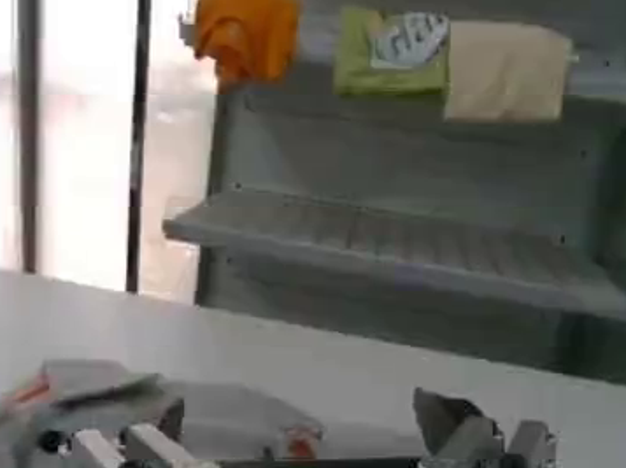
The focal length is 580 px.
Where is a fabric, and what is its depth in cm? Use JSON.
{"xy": [511, 58], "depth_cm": 95.3}
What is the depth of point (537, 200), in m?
1.359
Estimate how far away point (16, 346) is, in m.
0.462
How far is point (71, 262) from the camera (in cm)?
192.7
